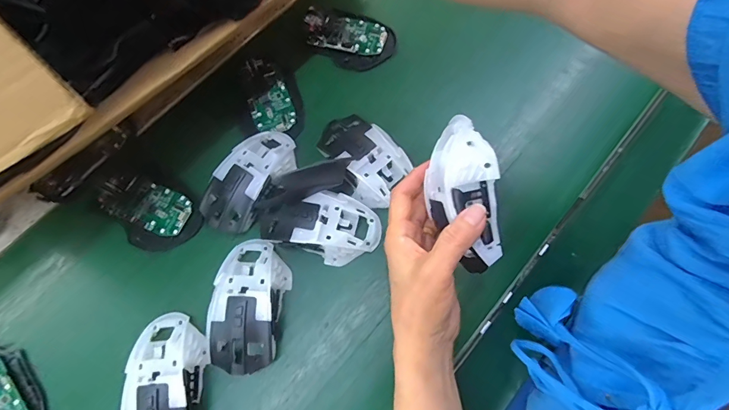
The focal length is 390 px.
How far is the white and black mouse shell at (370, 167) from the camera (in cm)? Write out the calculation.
Edge pixels: (326, 125), (406, 176)
Physical size ≈ 9.5 cm
Size in pixels = sqrt((406 - 326)^2 + (176 - 125)^2) = 95 px
Distance from the camera = focal length * physical size / size in pixels = 390 * 9.5 / 95 = 39.0 cm
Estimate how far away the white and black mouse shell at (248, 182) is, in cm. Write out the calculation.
Edge pixels: (284, 133), (211, 226)
Physical size ≈ 11.9 cm
Size in pixels = sqrt((284 - 211)^2 + (226 - 133)^2) = 118 px
Distance from the camera = focal length * physical size / size in pixels = 390 * 11.9 / 118 = 39.3 cm
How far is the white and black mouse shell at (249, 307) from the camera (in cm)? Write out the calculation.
Edge pixels: (264, 239), (233, 375)
Physical size ≈ 12.4 cm
Size in pixels = sqrt((264 - 233)^2 + (375 - 239)^2) = 139 px
Distance from the camera = focal length * physical size / size in pixels = 390 * 12.4 / 139 = 34.8 cm
